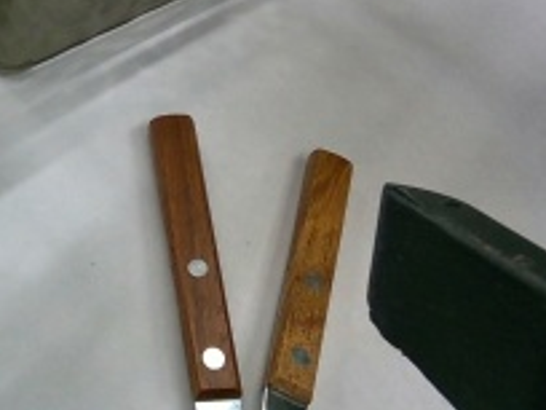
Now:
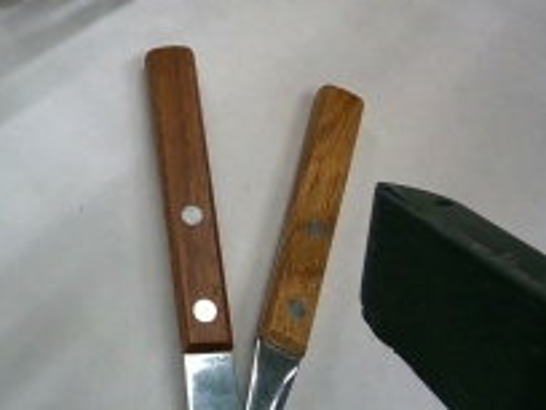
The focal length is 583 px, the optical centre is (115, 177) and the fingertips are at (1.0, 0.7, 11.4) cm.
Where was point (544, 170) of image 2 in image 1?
[526, 227]
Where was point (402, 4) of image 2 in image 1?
[382, 78]
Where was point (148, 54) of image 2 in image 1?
[152, 122]
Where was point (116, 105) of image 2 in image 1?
[123, 168]
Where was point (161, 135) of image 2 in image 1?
[166, 195]
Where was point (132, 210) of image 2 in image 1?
[141, 266]
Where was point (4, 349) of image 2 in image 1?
[19, 397]
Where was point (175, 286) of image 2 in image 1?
[184, 336]
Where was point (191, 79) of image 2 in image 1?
[192, 143]
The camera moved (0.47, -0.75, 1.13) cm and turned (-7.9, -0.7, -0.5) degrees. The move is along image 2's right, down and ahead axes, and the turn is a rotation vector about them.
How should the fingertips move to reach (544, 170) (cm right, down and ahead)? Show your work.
Same point in image 1: (526, 227)
Lens distortion: small, but the shift is too small to rely on once the turn is undone
Depth by eye ≈ 22.3 cm
Right of the camera ≈ 16.6 cm
Down from the camera ≈ -0.3 cm
Offset = (right, down, depth) - fingertips = (16.6, -0.3, 22.3) - (1.0, 0.7, 11.4) = (15.6, -1.0, 10.9) cm
Is that point where the fingertips would close? no
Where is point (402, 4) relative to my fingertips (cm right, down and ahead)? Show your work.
Same point in image 1: (382, 78)
Lens distortion: small, but the shift is too small to rely on once the turn is undone
Depth by eye ≈ 24.9 cm
Right of the camera ≈ 12.4 cm
Down from the camera ≈ -7.5 cm
Offset = (right, down, depth) - fingertips = (12.4, -7.5, 24.9) - (1.0, 0.7, 11.4) = (11.4, -8.2, 13.5) cm
Is that point where the fingertips would close? no
